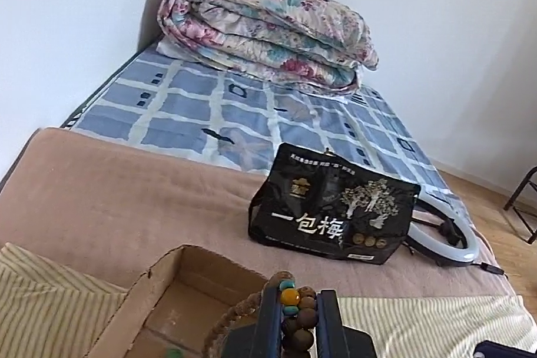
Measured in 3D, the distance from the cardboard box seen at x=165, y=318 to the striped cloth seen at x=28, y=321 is one hundred fifty-two millimetres.
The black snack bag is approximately one hundred forty-eight millimetres in width.
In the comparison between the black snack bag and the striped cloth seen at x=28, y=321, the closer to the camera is the striped cloth.
